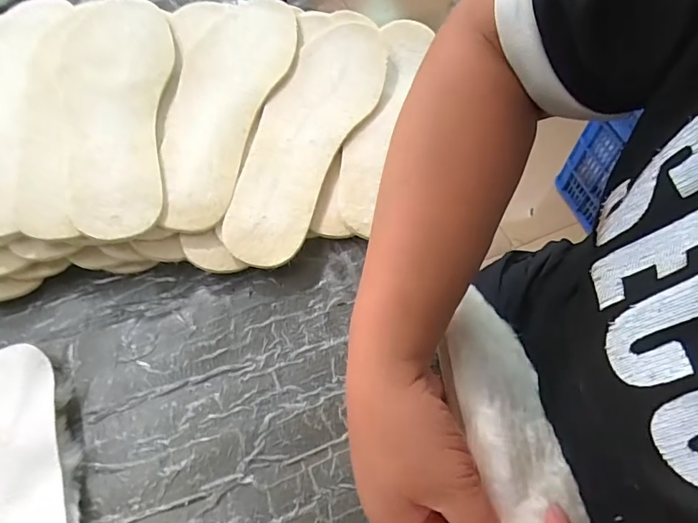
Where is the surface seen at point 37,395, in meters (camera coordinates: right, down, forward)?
(-0.210, 0.091, 0.314)

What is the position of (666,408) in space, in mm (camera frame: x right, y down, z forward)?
(126, 58, 184)

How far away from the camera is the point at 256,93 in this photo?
1.363ft

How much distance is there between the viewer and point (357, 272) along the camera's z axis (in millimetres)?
370

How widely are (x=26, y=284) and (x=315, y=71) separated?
12.03 inches

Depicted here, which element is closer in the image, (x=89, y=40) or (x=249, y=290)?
(x=249, y=290)

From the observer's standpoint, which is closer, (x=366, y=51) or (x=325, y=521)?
(x=325, y=521)

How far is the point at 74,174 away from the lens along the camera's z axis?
13.44 inches

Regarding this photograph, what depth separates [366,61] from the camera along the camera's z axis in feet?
1.472

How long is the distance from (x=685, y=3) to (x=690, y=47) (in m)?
0.018

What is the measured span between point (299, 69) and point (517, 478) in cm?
37.5

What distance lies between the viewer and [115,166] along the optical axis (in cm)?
35.0

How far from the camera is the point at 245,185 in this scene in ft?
1.230

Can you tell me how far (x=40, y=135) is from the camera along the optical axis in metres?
0.354

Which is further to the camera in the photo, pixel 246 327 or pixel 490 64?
pixel 246 327

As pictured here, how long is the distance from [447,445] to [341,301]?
15.6 centimetres

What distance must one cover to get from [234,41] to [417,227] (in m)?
0.298

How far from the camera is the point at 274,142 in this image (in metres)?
0.393

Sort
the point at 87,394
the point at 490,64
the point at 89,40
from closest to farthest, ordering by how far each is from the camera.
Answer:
the point at 490,64
the point at 87,394
the point at 89,40

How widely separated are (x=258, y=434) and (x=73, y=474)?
118 mm

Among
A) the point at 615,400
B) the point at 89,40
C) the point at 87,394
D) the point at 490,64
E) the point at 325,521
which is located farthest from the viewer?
the point at 89,40

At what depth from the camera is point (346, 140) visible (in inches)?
15.89

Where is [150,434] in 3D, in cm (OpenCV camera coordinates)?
(-13.5, 11.8, 31.8)
